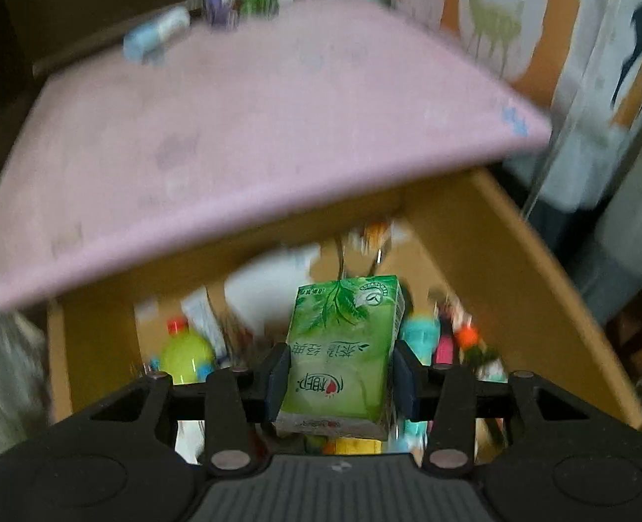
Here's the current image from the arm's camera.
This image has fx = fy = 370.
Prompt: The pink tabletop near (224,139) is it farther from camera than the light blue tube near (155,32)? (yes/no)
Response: no

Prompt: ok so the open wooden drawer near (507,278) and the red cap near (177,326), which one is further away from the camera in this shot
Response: red cap

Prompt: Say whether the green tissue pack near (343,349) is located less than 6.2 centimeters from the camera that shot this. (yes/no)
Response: no

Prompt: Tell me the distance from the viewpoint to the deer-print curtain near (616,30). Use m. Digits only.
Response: 0.169

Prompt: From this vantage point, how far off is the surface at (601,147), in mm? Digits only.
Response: 255

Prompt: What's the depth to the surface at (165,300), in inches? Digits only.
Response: 15.6

